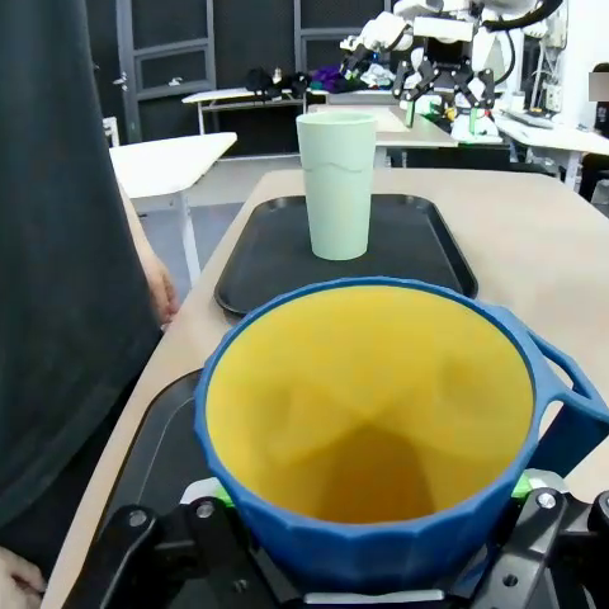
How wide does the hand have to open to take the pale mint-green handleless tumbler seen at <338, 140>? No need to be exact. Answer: 3 inches
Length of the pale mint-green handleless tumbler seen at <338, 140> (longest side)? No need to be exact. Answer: Approximately 7 inches.
